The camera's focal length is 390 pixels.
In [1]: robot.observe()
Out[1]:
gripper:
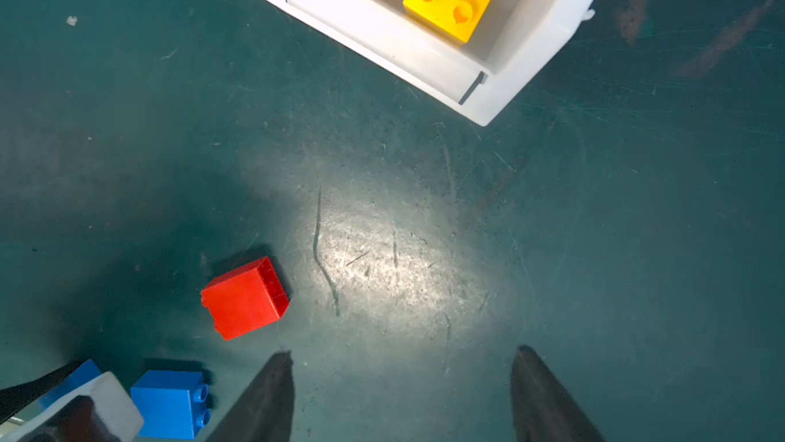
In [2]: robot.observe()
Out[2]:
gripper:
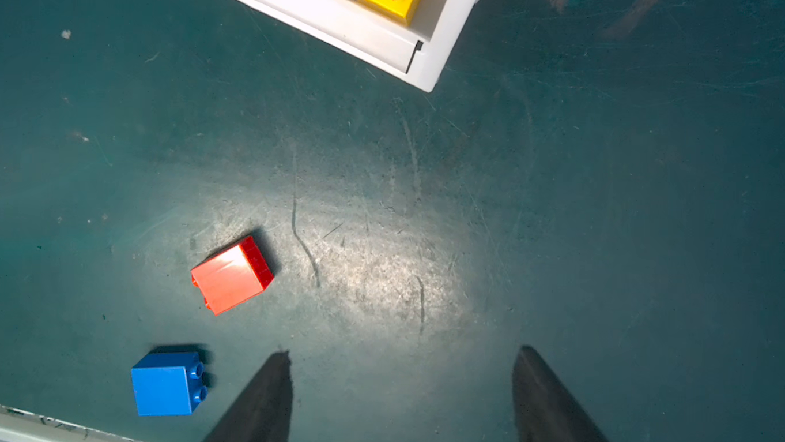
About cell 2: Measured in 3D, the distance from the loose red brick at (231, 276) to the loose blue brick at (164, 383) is 3 inches.
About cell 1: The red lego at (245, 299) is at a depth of 9 inches.
